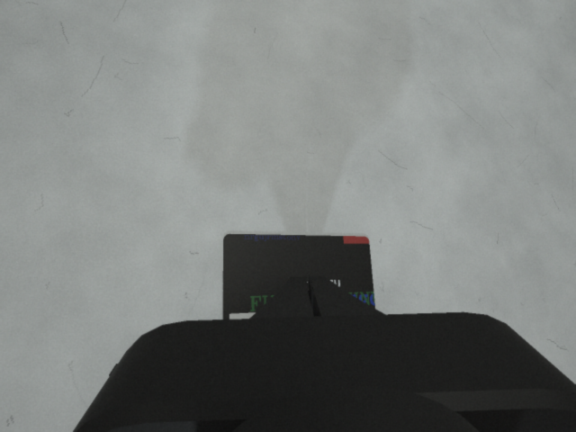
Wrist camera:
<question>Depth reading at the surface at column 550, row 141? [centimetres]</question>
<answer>27.2 cm</answer>
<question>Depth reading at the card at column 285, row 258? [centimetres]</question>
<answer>18.3 cm</answer>
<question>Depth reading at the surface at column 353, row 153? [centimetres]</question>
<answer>21.3 cm</answer>
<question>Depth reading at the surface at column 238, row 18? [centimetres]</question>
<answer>21.1 cm</answer>
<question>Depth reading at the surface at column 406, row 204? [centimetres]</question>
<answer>21.6 cm</answer>
